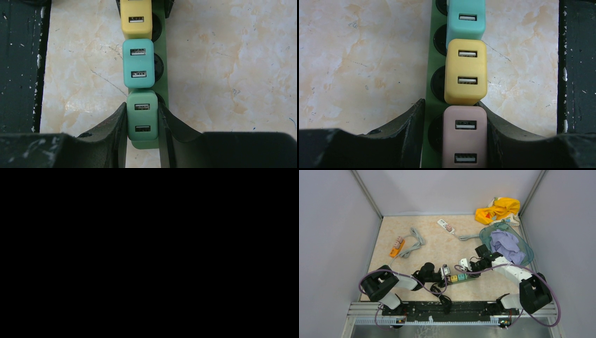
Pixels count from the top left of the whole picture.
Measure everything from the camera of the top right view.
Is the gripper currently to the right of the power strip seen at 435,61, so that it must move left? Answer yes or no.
Yes

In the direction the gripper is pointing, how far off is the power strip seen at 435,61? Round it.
3 centimeters

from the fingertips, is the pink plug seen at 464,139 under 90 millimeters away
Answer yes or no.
Yes

